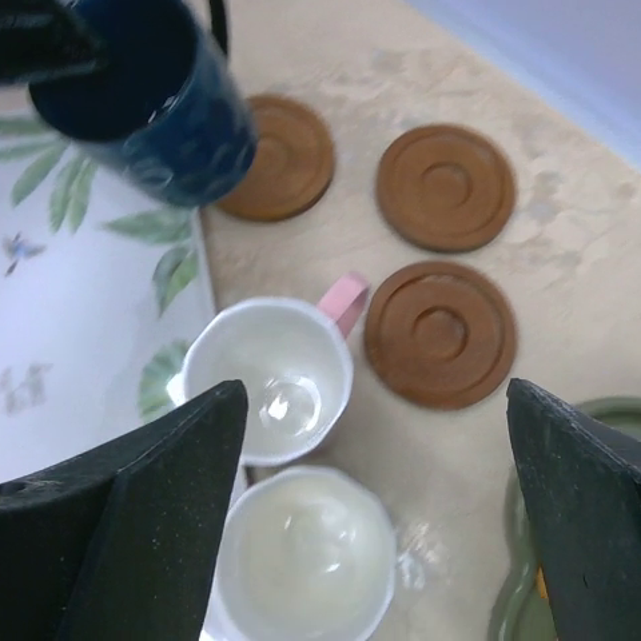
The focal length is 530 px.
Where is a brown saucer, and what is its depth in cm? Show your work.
Location: (440, 333)
Edges: (365, 335), (514, 335)
Span in the image = 514 - 365 = 149 px
Actual span ~ 10.7 cm
Distance from the camera = focal length * actual span / span in the image = 530 * 10.7 / 149 = 38.1 cm
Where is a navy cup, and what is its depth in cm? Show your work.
Location: (163, 116)
Edges: (110, 167), (199, 27)
Span in the image = sqrt((199 - 110)**2 + (167 - 27)**2) = 166 px
Actual span ~ 8.1 cm
Distance from the camera = focal length * actual span / span in the image = 530 * 8.1 / 166 = 25.9 cm
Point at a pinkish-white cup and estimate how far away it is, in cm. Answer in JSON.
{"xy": [282, 346], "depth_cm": 28.1}
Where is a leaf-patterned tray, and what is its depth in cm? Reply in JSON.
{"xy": [78, 294], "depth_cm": 37.0}
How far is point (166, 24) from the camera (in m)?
0.269
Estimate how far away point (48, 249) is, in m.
0.379
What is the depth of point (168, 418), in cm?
11.1
